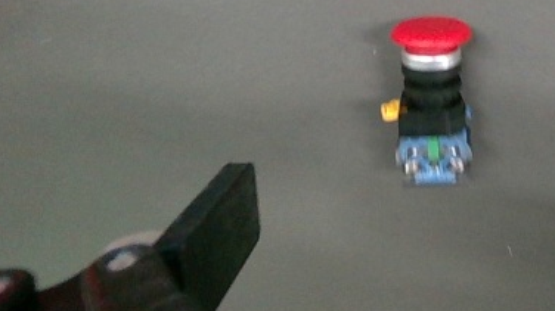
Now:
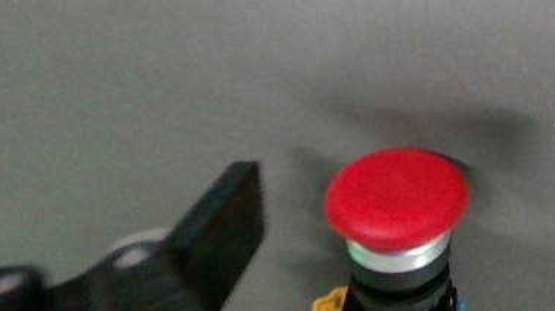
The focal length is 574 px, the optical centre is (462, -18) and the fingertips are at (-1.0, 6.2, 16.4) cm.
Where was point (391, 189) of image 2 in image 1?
[426, 27]
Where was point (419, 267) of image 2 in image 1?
[446, 69]
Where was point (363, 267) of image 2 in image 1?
[414, 70]
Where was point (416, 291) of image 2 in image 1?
[445, 83]
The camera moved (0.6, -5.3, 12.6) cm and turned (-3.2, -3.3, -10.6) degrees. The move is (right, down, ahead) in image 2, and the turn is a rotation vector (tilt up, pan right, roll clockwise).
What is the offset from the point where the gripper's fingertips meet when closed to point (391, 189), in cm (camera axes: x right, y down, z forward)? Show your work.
Match in image 1: (426, 27)
Lens distortion: small
Corrected for the turn = (426, 27) rotated by (3.2, 3.3, 10.6) degrees = (454, -9)
Parallax in y = -9 − 189 = -198 px
Pixels from centre = -9 − (-18) = 9 px
Depth = (focal length × move down − pixels from centre × move ahead) / parallax = (574 × (-5.3) − 9 × 12.6) / (-198) = (-3042.2 − 113.4) / (-198) = -3155.6 / (-198) = 15.9 cm
Right of the camera = (x − centre x) × depth / focal length = (391 − 462) × 15.9 / 574 = -2.0 cm
Down from the camera = (y − centre y) × depth / focal length = (189 − (-18)) × 15.9 / 574 = 5.7 cm
Offset = (right, down, depth) − fingertips = (-2.0, 5.7, 15.9) − (-1.0, 6.2, 16.4) = (-1.0, -0.5, -0.5) cm
Would the fingertips close on that exact spot? yes
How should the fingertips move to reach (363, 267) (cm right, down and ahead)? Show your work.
Match in image 1: (414, 70)
Lens distortion: small
Corrected for the turn = (414, 70) rotated by (3.2, 3.3, 10.6) degrees = (435, 30)
Parallax in y = 30 − 267 = -237 px
Pixels from centre = 30 − (-18) = 48 px
Depth = (focal length × move down − pixels from centre × move ahead) / parallax = (574 × (-5.3) − 48 × 12.6) / (-237) = (-3042.2 − 604.8) / (-237) = -3647 / (-237) = 15.4 cm
Right of the camera = (x − centre x) × depth / focal length = (363 − 462) × 15.4 / 574 = -2.7 cm
Down from the camera = (y − centre y) × depth / focal length = (267 − (-18)) × 15.4 / 574 = 7.6 cm
Offset = (right, down, depth) − fingertips = (-2.7, 7.6, 15.4) − (-1.0, 6.2, 16.4) = (-1.7, 1.4, -1.0) cm
Would the fingertips close on that exact spot? maybe
